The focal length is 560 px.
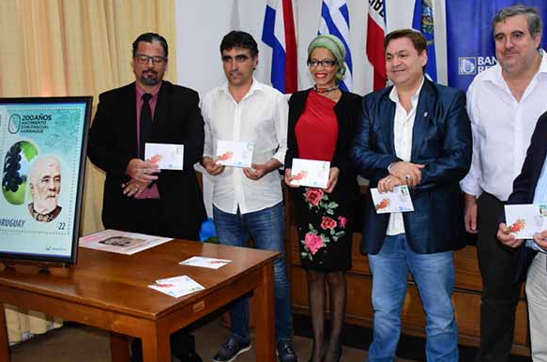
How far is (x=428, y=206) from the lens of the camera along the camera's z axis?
7.94 feet

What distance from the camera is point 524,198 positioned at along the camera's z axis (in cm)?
211

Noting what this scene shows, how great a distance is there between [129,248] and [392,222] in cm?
116

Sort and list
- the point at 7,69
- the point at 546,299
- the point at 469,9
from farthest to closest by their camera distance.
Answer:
the point at 469,9
the point at 7,69
the point at 546,299

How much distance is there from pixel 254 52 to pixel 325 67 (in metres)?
0.45

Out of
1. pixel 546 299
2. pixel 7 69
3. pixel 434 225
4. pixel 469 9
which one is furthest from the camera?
pixel 469 9

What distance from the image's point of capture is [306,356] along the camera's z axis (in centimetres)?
313

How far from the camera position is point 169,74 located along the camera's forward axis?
4198 mm

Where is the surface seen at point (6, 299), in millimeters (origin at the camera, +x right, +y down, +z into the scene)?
(-999, 445, 2175)

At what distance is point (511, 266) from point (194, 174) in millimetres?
1567

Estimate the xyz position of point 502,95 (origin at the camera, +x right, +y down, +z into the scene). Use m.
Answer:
(0.97, -0.36, 2.32)

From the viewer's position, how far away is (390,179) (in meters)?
2.37

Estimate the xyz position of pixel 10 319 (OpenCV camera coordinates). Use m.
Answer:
(-1.53, 0.81, 3.39)

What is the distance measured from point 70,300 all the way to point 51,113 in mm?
726

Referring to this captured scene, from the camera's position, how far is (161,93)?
2.83m

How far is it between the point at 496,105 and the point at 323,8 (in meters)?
2.43

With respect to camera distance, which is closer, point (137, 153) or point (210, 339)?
point (137, 153)

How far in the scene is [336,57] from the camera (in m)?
2.59

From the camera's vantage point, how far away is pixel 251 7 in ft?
16.7

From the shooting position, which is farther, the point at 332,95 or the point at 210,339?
the point at 210,339

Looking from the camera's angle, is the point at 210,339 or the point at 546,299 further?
the point at 210,339

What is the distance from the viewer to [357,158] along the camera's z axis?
2.53 metres

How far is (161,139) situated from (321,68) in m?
0.85
